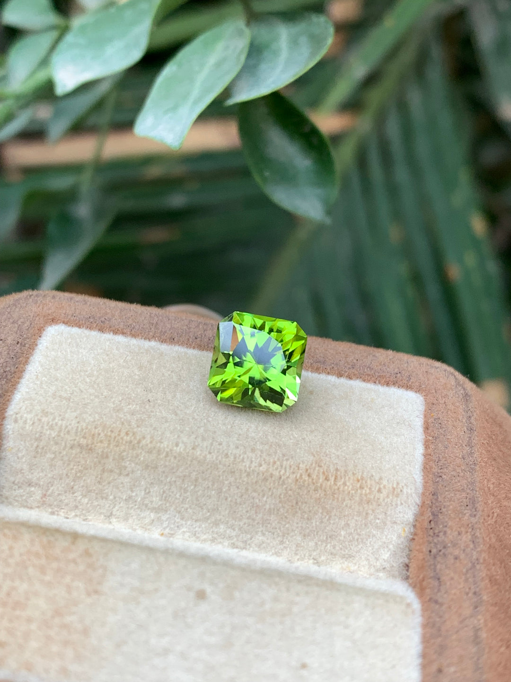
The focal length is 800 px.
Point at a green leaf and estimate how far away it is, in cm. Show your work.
Location: (192, 82)
Edges: (147, 136), (242, 22)
Span in the image = sqrt((242 - 147)**2 + (136 - 22)**2) = 148 px
Physical span ~ 3.0 cm
Depth = focal length * physical span / span in the image = 800 * 3.0 / 148 = 16.2 cm
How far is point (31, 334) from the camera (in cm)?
16.2
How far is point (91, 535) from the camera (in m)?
0.147
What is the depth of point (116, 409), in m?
0.155
